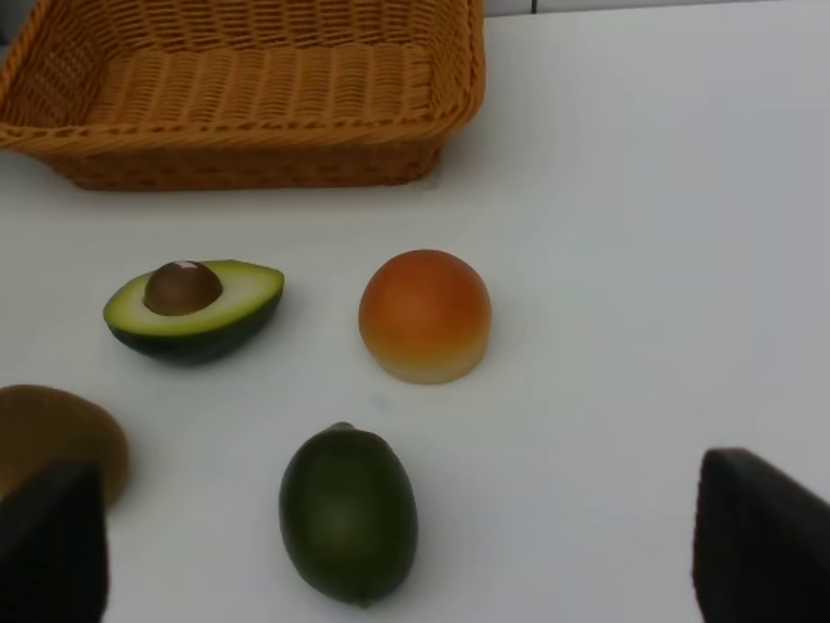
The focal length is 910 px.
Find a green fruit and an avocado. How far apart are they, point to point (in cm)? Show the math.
Green fruit: at (350, 511), depth ≈ 35.1 cm
Avocado: at (197, 307), depth ≈ 44.9 cm
Difference across the image ≈ 10.8 cm
Depth difference = 44.9 - 35.1 = 9.8 cm
Straight-line distance = √(difference across the image² + depth difference²) = √(10.8² + 9.8²) = 14.6 cm
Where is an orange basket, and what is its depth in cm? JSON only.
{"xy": [240, 73], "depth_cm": 66.0}
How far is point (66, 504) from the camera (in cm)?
10.6
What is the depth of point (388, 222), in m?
0.540
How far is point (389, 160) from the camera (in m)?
0.534
